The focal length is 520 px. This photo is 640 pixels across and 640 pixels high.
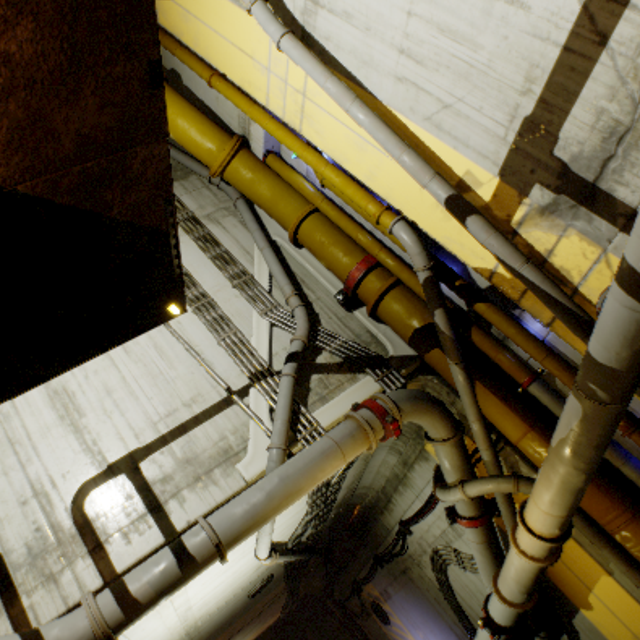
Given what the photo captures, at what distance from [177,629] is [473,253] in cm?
921

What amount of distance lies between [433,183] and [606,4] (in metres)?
2.33

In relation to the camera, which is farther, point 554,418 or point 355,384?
point 355,384

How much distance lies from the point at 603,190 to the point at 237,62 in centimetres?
665

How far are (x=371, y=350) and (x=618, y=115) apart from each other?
490 cm

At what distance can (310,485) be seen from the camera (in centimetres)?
689

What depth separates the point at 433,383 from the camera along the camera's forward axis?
8958 millimetres

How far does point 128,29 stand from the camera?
300 centimetres

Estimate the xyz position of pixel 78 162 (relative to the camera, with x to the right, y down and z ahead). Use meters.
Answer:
(-1.61, -1.04, 3.34)

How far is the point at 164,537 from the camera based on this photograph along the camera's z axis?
666 cm

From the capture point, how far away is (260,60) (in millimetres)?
8680

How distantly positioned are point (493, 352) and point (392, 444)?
3983 mm

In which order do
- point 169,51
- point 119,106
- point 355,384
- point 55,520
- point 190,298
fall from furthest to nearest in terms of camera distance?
point 169,51 → point 190,298 → point 355,384 → point 55,520 → point 119,106

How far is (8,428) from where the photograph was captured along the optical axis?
23.8ft

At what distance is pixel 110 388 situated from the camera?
787cm

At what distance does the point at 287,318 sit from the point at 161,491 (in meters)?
3.52

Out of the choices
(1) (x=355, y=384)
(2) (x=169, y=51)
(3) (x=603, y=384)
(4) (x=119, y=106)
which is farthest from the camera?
(2) (x=169, y=51)

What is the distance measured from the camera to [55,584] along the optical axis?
20.2ft

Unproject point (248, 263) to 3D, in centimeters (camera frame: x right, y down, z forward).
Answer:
(-140, -109, 991)

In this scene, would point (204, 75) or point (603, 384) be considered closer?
point (603, 384)

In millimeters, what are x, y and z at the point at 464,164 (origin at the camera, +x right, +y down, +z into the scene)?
(1755, -1922, 6519)

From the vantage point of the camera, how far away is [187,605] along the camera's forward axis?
30.8 feet

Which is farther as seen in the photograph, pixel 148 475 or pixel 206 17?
pixel 206 17
